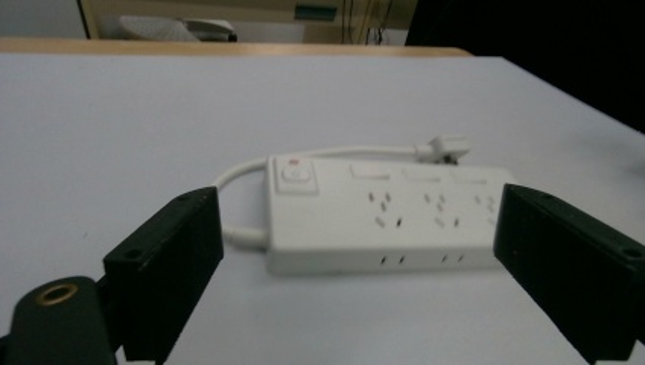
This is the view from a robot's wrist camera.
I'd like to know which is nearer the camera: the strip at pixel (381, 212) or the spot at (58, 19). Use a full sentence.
In the comparison between the strip at pixel (381, 212) and the spot at (58, 19), the closer to the camera is the strip at pixel (381, 212).
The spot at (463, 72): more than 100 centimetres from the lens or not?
No
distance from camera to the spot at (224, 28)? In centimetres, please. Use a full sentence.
Looking through the camera, the spot at (224, 28) is about 197.9 centimetres away.
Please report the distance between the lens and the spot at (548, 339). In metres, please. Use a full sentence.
The camera sees the spot at (548, 339) at a depth of 0.201 metres.
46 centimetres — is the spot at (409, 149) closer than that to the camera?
Yes
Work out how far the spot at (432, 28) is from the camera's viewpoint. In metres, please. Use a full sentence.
Looking through the camera, the spot at (432, 28) is about 1.424 metres away.
